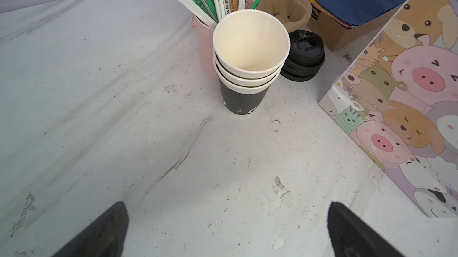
How far away from the fingertips is the cartoon-print paper gift bag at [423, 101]?
1: 235 mm 2: 453 mm
1

